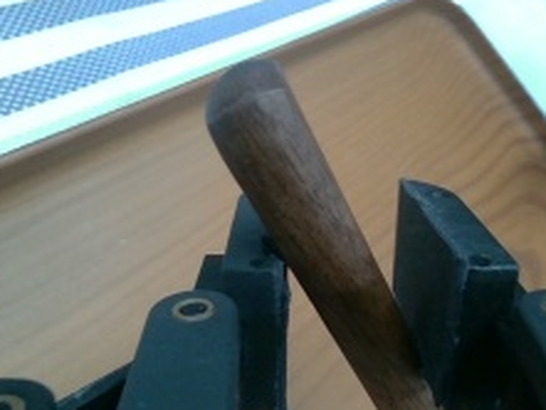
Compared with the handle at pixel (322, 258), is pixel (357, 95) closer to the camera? no
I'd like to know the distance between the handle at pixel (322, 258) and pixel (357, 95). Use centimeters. 17.7 cm
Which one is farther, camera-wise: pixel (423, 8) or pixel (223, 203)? pixel (423, 8)
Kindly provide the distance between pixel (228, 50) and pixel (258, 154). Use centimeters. 15.5 cm
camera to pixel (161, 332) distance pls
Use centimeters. 6.7 cm
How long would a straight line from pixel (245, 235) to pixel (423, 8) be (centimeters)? 26.7 cm
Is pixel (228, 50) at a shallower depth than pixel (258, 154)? no
